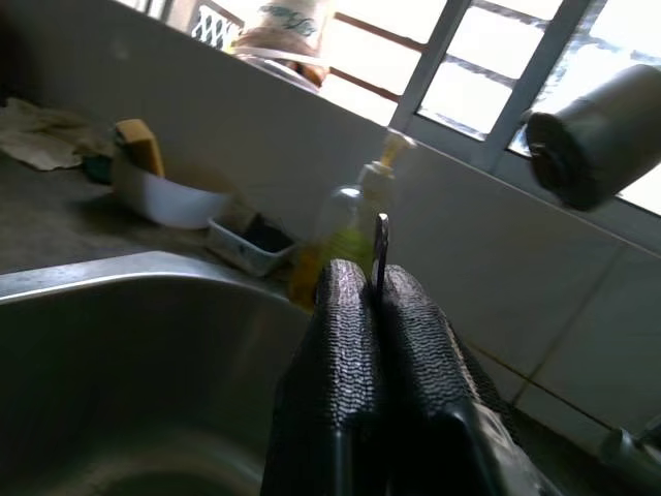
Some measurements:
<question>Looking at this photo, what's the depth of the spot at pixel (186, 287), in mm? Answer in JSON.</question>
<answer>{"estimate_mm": 367}</answer>
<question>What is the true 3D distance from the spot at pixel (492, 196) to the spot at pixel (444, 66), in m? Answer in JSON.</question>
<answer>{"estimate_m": 0.198}</answer>
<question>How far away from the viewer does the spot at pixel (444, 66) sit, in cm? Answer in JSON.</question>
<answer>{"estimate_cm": 50.2}</answer>
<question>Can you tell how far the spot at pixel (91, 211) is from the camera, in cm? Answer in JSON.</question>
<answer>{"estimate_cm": 40.2}</answer>
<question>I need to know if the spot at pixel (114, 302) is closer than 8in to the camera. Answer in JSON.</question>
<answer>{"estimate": false}</answer>
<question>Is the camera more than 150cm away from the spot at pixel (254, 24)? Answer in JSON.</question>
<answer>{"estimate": false}</answer>
